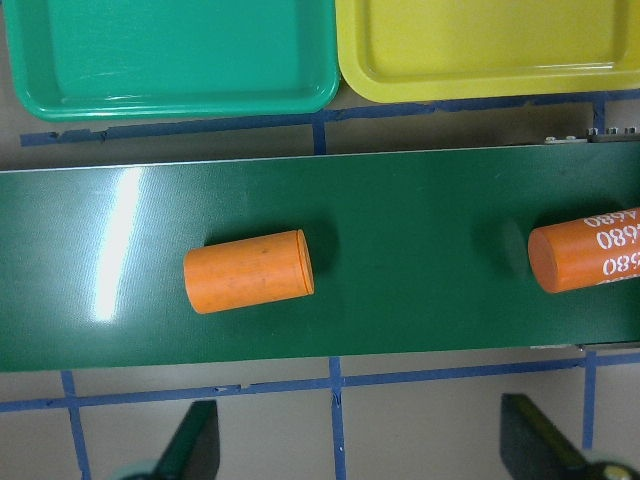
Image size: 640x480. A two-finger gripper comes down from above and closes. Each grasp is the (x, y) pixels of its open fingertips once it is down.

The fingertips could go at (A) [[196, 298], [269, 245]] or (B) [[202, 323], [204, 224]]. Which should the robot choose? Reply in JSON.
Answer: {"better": "B", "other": "finger_hits_object"}

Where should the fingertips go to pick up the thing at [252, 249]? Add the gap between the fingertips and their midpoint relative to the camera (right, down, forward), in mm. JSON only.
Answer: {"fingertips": [[242, 222], [262, 313]], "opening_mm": 67, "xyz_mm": [-52, 22, 329]}

